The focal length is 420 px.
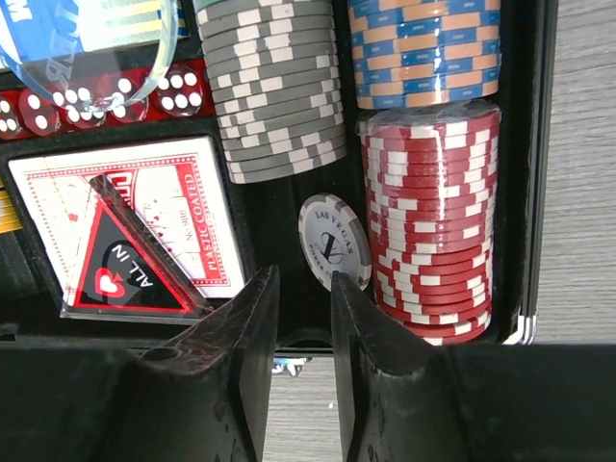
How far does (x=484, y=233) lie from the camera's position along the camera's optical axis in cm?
12.2

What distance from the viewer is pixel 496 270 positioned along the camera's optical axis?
0.458 feet

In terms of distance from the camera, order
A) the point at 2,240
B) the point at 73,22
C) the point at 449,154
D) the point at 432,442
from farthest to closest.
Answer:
the point at 2,240 → the point at 73,22 → the point at 449,154 → the point at 432,442

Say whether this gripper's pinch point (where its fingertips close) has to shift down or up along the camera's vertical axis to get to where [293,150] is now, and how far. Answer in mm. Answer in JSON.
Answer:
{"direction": "up", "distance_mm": 40}

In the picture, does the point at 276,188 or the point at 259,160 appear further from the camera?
the point at 276,188

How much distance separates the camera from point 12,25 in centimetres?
13.2

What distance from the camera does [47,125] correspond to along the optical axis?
0.154 meters

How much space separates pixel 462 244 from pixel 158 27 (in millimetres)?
112

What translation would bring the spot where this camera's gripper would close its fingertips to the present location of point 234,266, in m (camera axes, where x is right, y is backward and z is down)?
(-0.027, -0.013, -0.004)

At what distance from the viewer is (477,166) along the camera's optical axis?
112mm

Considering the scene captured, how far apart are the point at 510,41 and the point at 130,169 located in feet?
0.433

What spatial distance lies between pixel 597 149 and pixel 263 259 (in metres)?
0.127

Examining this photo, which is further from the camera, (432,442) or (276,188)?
(276,188)

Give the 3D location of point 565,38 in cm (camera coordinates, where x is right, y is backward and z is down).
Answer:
(8.3, -13.2, -6.2)

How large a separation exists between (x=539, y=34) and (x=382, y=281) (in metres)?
0.081

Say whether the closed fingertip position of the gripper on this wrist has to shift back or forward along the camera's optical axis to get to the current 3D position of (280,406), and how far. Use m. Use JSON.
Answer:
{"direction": "forward", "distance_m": 0.076}

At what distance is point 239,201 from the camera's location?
0.152 meters

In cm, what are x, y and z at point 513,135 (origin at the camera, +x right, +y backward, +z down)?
(5.9, -11.9, -2.8)

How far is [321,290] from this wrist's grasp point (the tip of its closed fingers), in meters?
0.028

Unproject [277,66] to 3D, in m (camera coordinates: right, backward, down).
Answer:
(-0.008, -0.110, -0.043)

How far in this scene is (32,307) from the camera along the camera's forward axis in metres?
0.200

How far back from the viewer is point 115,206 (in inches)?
6.21

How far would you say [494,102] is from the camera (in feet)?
0.387

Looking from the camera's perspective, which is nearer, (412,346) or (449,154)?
(412,346)

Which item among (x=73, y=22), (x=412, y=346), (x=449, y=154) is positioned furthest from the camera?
(x=73, y=22)

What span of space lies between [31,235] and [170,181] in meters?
0.076

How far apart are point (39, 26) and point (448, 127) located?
129 millimetres
